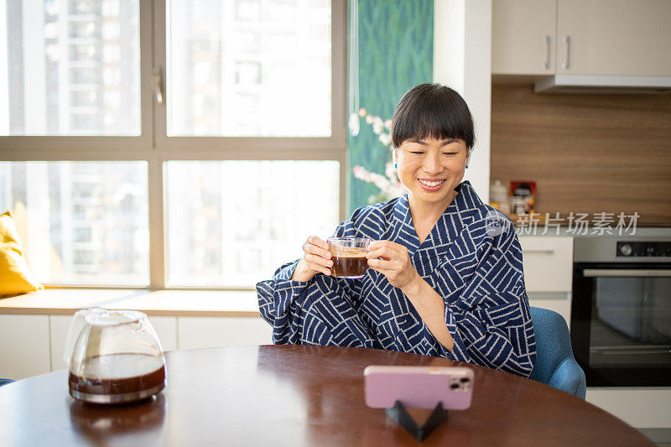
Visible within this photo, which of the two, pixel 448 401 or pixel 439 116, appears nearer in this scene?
pixel 448 401

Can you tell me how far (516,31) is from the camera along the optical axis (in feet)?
9.07

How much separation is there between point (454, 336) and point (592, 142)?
233 cm

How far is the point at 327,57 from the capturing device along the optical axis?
10.6ft

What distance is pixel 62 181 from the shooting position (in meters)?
3.27

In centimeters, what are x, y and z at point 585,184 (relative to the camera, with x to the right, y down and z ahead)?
(141, -22, 323)

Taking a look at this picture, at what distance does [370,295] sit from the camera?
1.58m

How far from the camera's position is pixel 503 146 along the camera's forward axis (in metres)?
3.19

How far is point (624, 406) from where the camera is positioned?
2756 millimetres

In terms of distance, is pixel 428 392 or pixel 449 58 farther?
pixel 449 58

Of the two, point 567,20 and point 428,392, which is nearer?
point 428,392

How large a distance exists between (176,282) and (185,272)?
8cm

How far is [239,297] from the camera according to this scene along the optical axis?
3088mm

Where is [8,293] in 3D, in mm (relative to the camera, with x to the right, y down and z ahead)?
(-1703, 367, 2998)

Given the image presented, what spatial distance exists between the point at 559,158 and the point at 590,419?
254 cm

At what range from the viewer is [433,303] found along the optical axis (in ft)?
4.41

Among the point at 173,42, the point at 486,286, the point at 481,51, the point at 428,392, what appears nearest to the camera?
the point at 428,392

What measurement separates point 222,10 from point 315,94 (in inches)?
27.4

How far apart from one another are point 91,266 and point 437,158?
2.53 meters

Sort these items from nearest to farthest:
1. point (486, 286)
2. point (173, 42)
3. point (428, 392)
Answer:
point (428, 392)
point (486, 286)
point (173, 42)

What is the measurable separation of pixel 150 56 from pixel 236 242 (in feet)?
3.70

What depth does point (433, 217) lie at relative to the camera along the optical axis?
1.59 metres

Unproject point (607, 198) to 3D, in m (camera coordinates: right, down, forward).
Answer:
(1.53, -0.14, 3.24)
